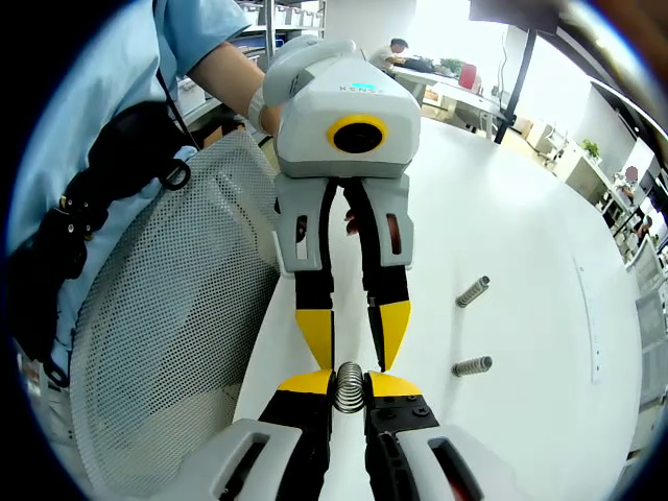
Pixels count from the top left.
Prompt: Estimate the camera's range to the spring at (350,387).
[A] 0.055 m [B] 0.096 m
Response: B

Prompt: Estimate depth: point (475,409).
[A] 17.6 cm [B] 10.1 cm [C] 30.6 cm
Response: A

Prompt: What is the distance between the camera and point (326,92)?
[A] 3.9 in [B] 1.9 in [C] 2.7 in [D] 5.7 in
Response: C

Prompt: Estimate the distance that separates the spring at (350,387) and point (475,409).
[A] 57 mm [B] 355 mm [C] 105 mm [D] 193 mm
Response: D

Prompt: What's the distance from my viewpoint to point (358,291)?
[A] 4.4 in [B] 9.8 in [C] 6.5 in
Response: B

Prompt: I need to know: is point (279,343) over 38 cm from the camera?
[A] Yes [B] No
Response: B

